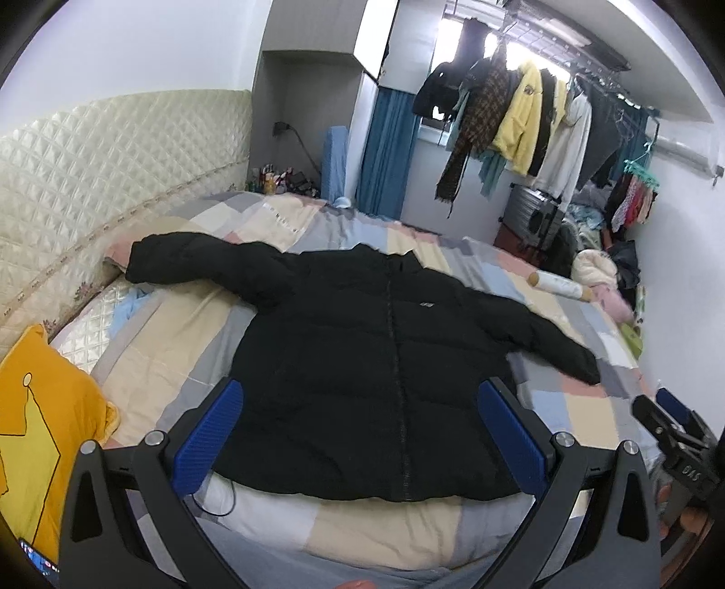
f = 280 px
How much extra distance from the camera does the spot at pixel [335, 65] have compared with the spot at pixel [162, 157], in cm? Digits only.
49.1

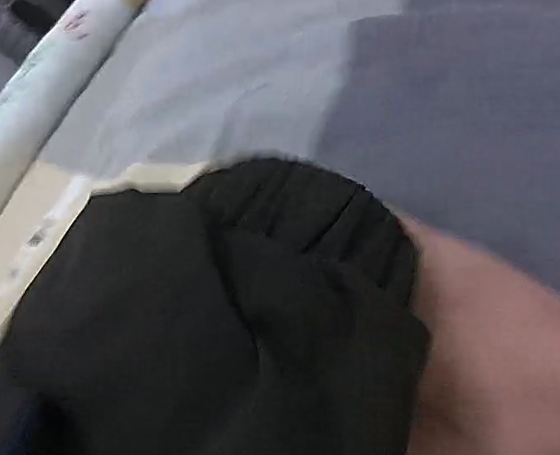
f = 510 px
How much extra distance from the camera does the spot at pixel [327, 39] have compared with the spot at pixel [529, 236], in cm? Digits only.
10.3

